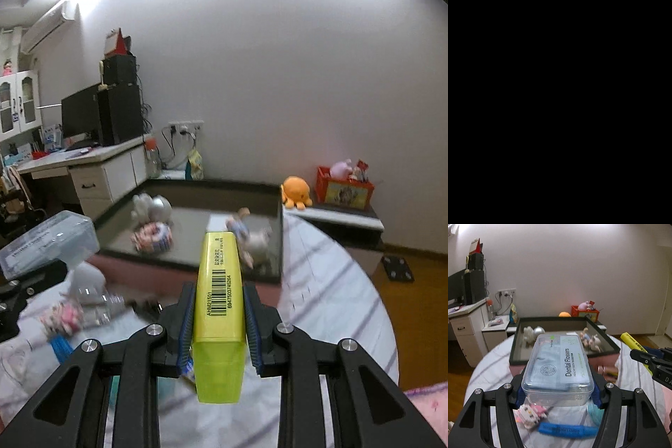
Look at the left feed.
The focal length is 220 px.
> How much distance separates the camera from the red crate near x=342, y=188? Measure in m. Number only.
1.031
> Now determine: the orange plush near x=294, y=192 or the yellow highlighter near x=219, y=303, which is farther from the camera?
orange plush
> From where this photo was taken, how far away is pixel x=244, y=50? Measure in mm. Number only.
938
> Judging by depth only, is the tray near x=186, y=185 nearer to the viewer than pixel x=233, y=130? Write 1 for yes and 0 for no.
1
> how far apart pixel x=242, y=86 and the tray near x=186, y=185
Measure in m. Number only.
0.985
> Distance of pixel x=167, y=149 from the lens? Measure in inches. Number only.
53.9
